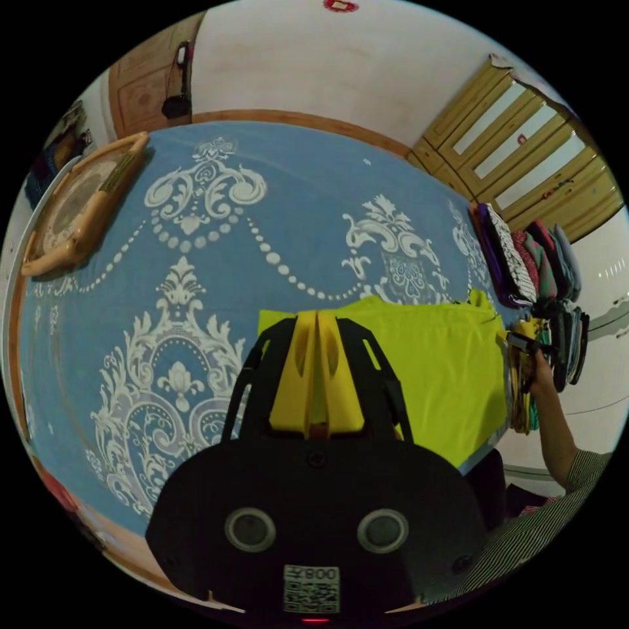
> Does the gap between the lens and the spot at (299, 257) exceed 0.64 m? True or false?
false
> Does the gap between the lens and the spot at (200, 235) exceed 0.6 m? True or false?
false
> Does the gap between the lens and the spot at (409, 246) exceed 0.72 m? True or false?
false
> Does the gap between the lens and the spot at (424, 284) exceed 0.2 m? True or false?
true
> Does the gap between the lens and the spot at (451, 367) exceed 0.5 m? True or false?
false
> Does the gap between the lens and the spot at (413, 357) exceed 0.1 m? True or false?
true
